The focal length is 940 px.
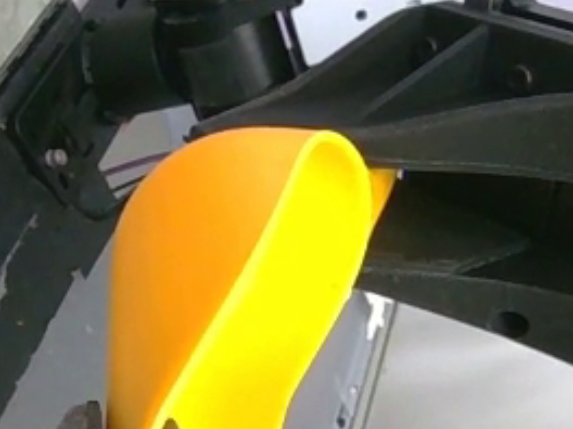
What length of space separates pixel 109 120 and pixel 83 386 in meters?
0.176

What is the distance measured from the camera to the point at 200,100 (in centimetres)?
56.3

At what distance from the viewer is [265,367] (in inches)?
6.33

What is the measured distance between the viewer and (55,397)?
54.8 cm

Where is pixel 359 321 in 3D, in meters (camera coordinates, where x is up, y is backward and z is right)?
(-0.115, -1.005, 0.074)

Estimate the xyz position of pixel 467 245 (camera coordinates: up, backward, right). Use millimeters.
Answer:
(-8, -241, 44)

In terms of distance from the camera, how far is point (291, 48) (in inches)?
21.59

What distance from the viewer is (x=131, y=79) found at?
0.588m

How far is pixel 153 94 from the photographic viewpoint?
594 millimetres

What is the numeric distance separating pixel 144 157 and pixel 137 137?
1.4 cm

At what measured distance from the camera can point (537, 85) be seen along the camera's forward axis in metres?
0.236

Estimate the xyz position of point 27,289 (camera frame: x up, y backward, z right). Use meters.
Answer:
(-0.043, -0.534, -0.152)

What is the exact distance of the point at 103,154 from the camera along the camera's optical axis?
612 millimetres

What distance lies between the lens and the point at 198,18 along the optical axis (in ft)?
1.765

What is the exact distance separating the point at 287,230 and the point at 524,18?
0.402 ft
